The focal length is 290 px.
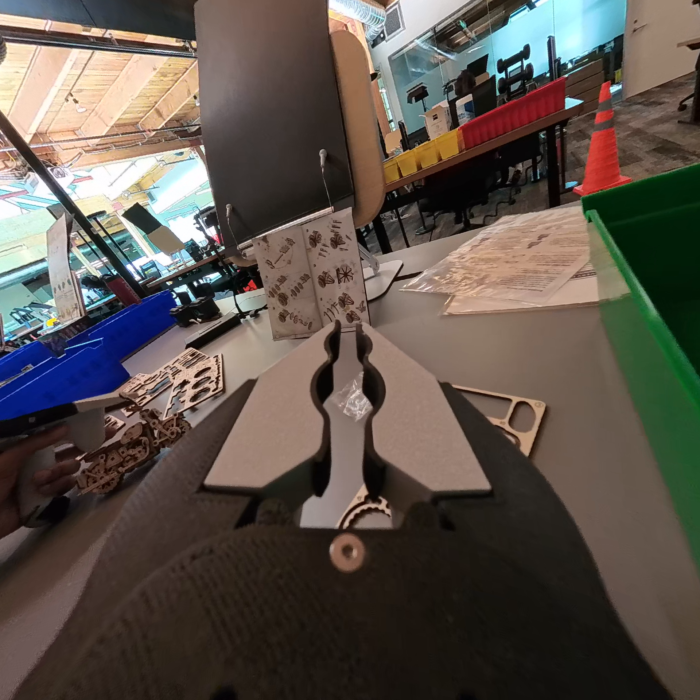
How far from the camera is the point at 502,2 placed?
4.84 m

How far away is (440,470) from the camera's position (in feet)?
0.22

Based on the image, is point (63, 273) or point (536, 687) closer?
point (536, 687)

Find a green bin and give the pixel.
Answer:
(651, 303)

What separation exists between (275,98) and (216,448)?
54.1 cm

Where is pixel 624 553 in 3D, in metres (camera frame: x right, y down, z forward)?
(0.126, 0.094, 0.135)

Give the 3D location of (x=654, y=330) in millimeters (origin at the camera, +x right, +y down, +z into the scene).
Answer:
(109, -7, 105)

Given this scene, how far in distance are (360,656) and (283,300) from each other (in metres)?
0.46

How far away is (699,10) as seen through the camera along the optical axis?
12.110ft

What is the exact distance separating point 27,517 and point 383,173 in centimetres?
56.8

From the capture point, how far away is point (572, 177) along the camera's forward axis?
2.95 m

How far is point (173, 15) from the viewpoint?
8.258 ft

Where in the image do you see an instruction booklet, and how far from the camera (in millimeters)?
(314,280), 446 millimeters

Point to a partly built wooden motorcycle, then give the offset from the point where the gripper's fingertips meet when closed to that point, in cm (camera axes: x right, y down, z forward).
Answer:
[132,450], offset (-25.0, 13.1, 18.6)

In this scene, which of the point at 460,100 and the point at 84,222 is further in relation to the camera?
the point at 460,100

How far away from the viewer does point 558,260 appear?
1.184ft

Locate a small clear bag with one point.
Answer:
(352, 401)

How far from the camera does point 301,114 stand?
1.355 feet

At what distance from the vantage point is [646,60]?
14.226 ft

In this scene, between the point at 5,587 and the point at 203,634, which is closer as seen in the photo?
the point at 203,634

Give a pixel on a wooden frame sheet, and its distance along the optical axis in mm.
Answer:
[511,412], 214 mm

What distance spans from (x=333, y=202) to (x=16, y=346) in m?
2.76

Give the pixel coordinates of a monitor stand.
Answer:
(382,280)
